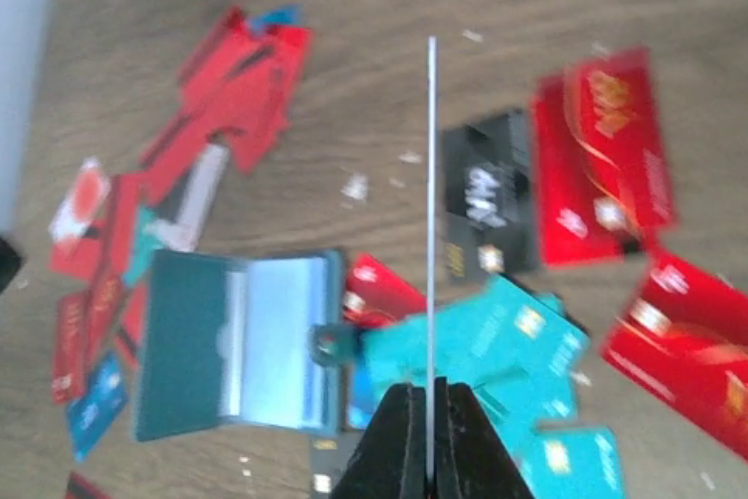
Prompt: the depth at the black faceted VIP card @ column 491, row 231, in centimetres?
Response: 30.3 centimetres

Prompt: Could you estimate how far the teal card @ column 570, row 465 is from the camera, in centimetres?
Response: 25.9 centimetres

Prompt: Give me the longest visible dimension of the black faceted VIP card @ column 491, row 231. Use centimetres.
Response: 8.0 centimetres

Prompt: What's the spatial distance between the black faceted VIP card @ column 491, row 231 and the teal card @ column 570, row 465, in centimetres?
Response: 11.2 centimetres

